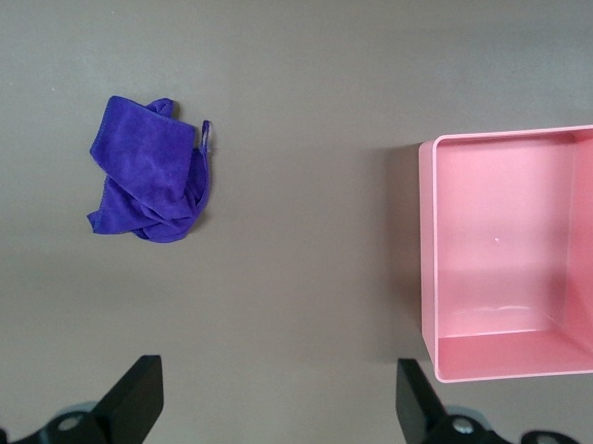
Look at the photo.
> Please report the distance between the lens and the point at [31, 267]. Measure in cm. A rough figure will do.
~61 centimeters.
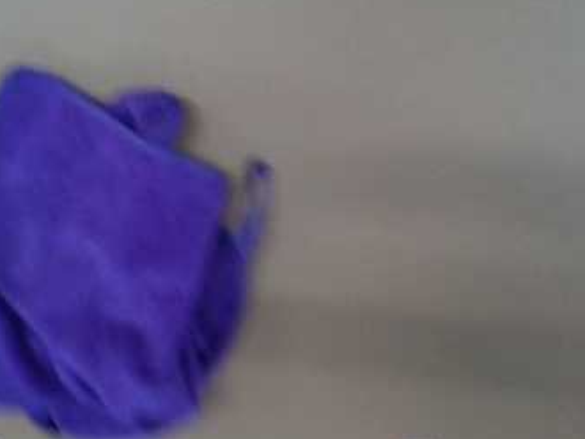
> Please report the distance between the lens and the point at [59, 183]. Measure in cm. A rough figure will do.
~34 centimeters.
